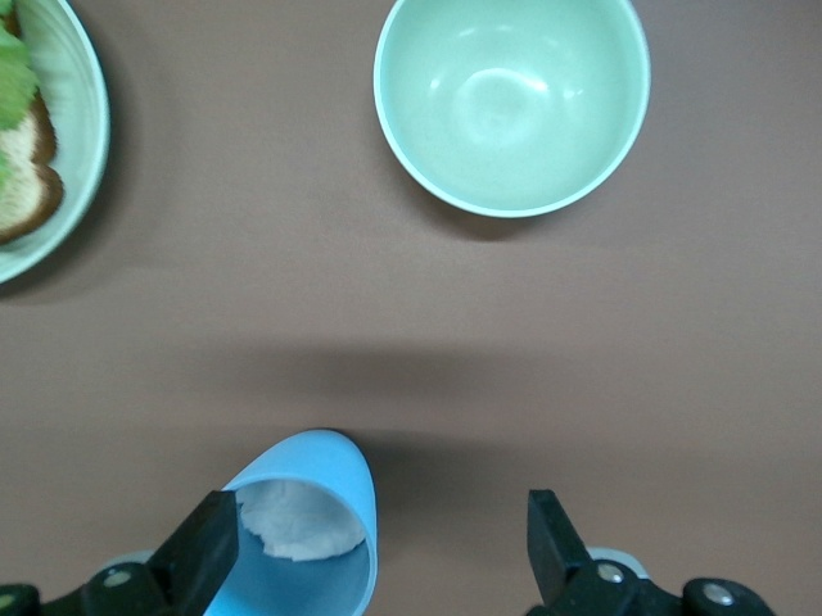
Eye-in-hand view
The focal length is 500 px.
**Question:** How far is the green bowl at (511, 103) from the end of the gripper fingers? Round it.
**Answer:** 0.23 m

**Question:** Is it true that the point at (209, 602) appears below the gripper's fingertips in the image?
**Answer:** yes

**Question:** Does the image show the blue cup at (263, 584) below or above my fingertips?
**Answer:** below

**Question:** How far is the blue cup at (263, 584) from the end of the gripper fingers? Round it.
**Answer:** 0.13 m

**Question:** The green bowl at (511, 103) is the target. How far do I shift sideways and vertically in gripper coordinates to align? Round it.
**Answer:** 0.07 m right / 0.17 m up

